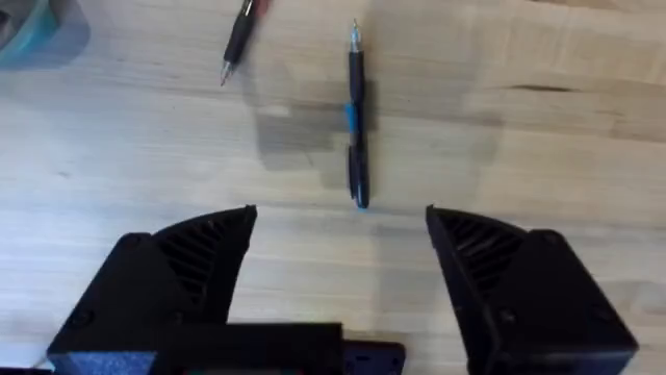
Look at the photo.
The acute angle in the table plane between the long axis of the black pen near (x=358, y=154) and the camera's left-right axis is 87°.
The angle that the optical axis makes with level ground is 63°.
